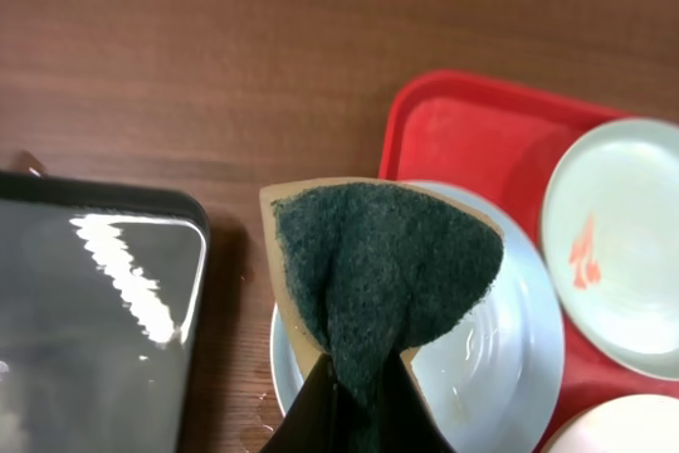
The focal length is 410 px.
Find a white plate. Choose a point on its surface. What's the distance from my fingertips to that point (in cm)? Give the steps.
Where the fingertips would meet: pixel (357, 372), depth ≈ 9.5 cm
White plate: pixel (653, 215), depth ≈ 30.8 cm
Ahead = object depth − fingertip depth = 30.8 − 9.5 = 21.3 cm
Right of the fingertips ≈ 22.3 cm
Down from the fingertips ≈ -4.3 cm
Total distance = √(ahead² + right² + down²) = √(21.3² + 22.3² + (-4.3)²) = 31.1 cm
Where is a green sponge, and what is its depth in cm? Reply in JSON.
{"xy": [392, 257], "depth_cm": 9.3}
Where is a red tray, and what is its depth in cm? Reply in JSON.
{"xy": [482, 132], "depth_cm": 30.2}
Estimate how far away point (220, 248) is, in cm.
26.1
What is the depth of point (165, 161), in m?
0.27
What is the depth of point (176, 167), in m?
0.27
